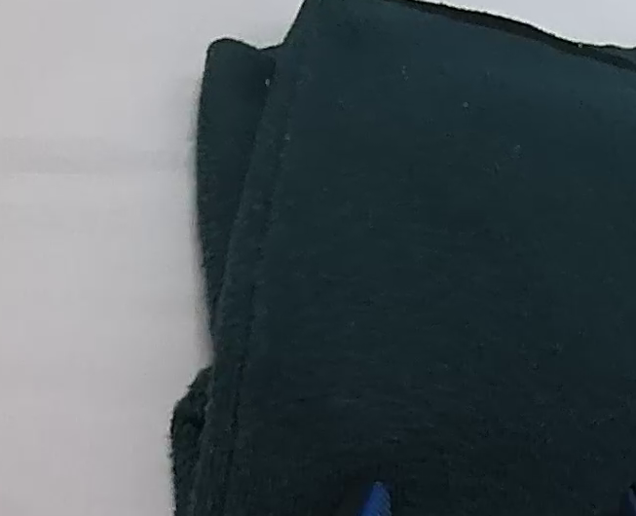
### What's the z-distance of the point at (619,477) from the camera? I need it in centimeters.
11 centimeters

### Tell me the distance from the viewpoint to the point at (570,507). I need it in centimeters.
11 centimeters

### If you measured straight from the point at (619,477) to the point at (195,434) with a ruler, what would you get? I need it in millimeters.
94 millimeters

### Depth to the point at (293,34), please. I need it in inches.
8 inches

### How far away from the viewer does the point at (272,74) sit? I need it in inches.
8 inches

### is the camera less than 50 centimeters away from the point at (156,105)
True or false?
true

